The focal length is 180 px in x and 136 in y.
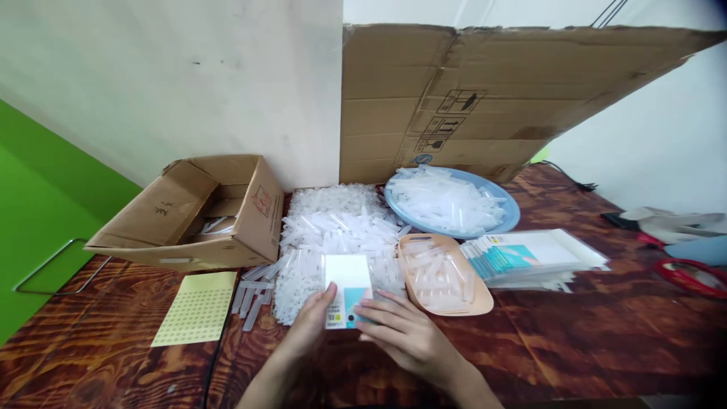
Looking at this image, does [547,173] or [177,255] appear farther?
[547,173]

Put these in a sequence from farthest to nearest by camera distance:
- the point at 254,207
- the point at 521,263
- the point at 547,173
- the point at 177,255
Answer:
1. the point at 547,173
2. the point at 521,263
3. the point at 254,207
4. the point at 177,255

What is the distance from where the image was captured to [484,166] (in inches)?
26.33

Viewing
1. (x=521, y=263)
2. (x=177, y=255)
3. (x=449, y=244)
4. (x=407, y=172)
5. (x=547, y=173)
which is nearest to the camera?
(x=177, y=255)

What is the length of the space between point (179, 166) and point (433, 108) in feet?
2.09

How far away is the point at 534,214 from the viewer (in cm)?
67.4

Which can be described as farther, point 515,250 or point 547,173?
point 547,173

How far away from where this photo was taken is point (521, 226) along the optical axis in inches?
24.73

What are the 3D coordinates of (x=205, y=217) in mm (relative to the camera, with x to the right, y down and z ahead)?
(-481, 54, 476)

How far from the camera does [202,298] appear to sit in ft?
1.15

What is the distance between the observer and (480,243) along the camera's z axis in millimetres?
417

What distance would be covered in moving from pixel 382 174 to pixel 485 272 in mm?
447

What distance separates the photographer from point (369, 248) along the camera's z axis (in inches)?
17.19

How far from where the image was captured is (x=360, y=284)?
31.6cm

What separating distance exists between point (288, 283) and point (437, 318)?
1.089ft

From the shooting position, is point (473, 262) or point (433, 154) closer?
point (473, 262)

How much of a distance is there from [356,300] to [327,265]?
0.09 metres

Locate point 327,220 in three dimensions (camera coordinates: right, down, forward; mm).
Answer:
(-99, 57, 472)

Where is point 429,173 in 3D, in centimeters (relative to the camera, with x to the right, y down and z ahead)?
(20.1, -12.8, 58.9)

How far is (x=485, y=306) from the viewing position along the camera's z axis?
0.38 m

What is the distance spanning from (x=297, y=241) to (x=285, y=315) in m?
0.20

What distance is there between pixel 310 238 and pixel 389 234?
0.668 ft

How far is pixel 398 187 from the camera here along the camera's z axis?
1.756ft
